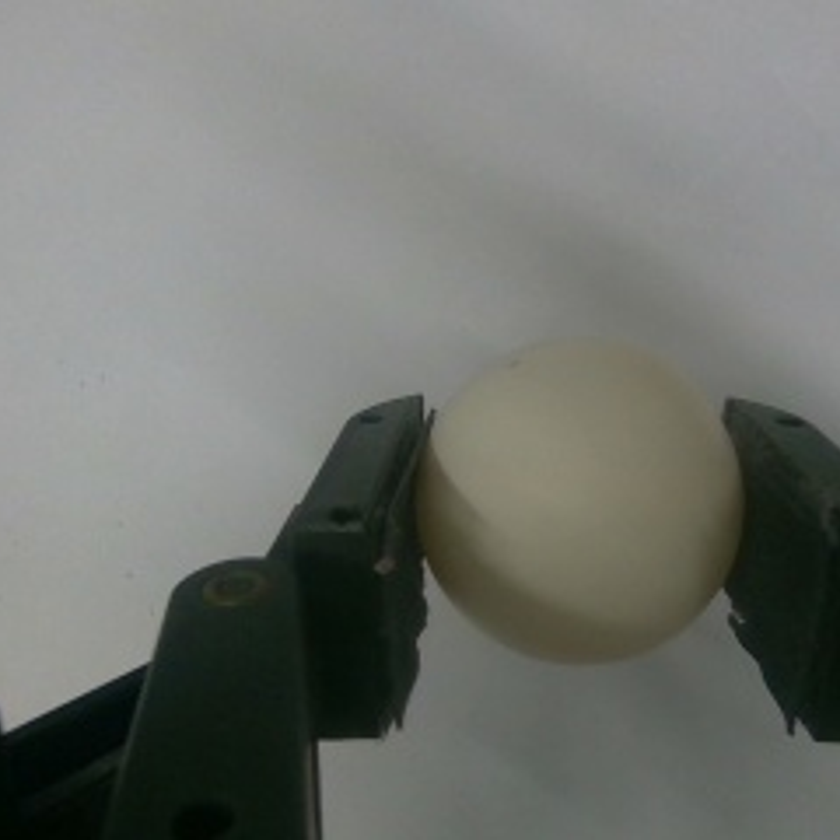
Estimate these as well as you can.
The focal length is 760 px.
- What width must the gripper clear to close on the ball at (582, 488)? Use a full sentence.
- The width of the ball at (582, 488) is 37 millimetres.
